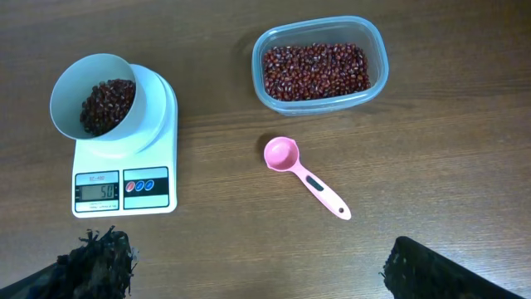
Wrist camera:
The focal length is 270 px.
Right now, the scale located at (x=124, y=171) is thirty-five centimetres from the gripper tips.
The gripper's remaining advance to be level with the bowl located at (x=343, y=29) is thirty-one centimetres.
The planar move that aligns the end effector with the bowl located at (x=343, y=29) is ten centimetres to the right and seven centimetres up.
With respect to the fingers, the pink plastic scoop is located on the right.
